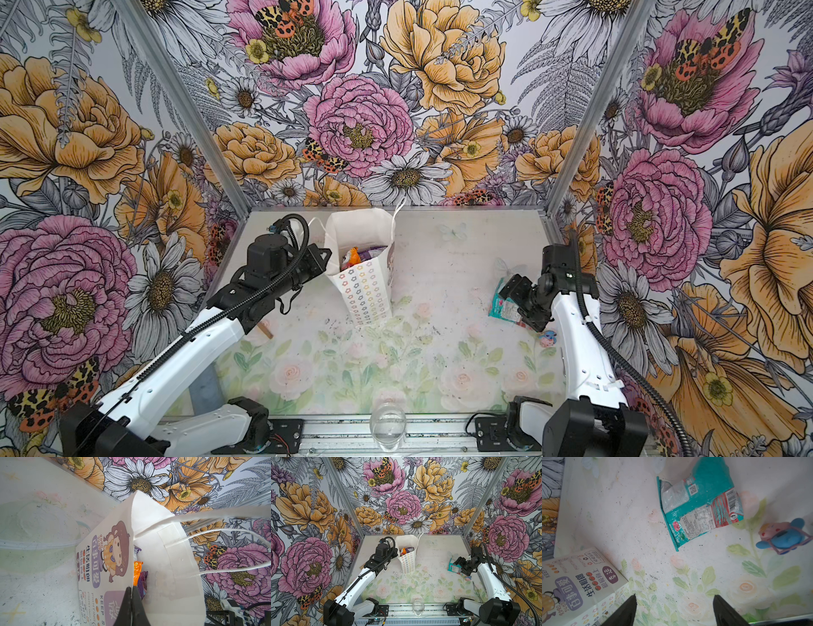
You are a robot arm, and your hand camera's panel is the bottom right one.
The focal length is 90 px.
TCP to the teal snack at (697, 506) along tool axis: 0.11 meters
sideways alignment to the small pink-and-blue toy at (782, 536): 0.13 meters to the right
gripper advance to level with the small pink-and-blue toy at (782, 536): 0.04 meters
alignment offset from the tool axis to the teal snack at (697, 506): 0.04 meters to the right, 0.07 meters up
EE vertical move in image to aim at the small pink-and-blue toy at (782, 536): up
